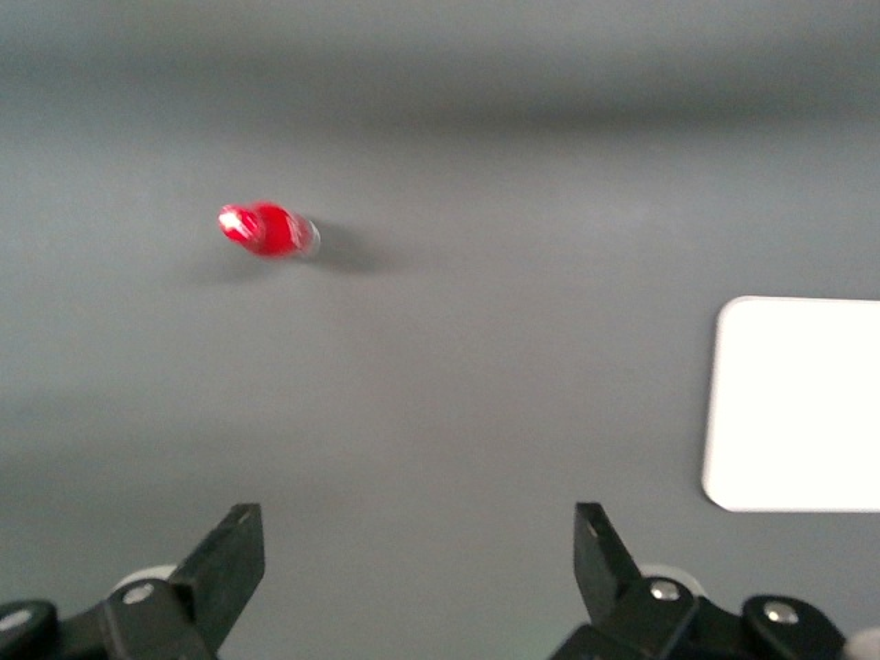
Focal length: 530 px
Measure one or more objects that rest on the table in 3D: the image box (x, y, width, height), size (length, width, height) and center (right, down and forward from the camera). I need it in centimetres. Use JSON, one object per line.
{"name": "red bottle", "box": [217, 201, 103, 56], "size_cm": [5.1, 4.9, 16.7], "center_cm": [-15.4, -9.4, 51.8]}

